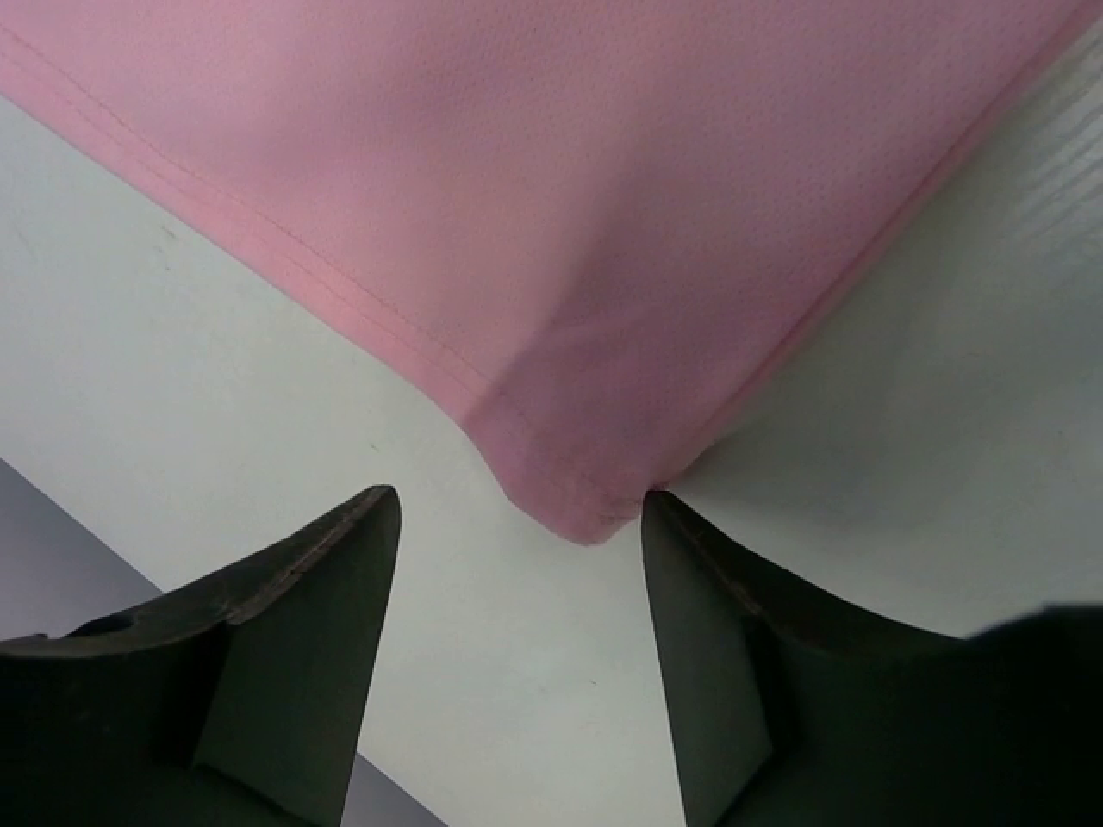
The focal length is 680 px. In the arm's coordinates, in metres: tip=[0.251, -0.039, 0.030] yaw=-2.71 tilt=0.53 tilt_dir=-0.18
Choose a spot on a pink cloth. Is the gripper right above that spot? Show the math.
Pink cloth: at (583, 214)
Spot straight below the gripper: (543, 470)
Offset right in the picture ≈ 0.008 m
Offset up in the picture ≈ 0.060 m
Picture right, in the arm's axes = (cos(yaw), sin(yaw)) = (cos(-2.71), sin(-2.71)) = (-0.908, -0.418)
Picture up, in the arm's axes = (-sin(yaw), cos(yaw)) = (0.418, -0.908)
Move = offset right * picture right + offset up * picture up = 0.008 * (-0.908, -0.418) + 0.060 * (0.418, -0.908) = (0.018, -0.058) m
Goal = tip + move = (0.251, -0.039) + (0.018, -0.058) = (0.269, -0.097) m
Distance to move = sqrt(0.018^2 + (-0.058)^2) = 0.061 m
Lined up (within 0.02 m)? 0.061 >= 0.02, so no
